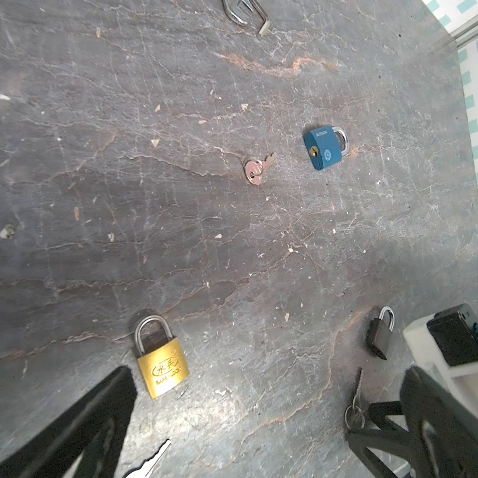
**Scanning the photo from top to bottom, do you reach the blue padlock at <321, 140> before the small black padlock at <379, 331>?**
yes

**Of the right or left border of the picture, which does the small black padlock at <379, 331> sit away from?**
left

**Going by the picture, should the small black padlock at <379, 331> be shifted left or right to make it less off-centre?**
left

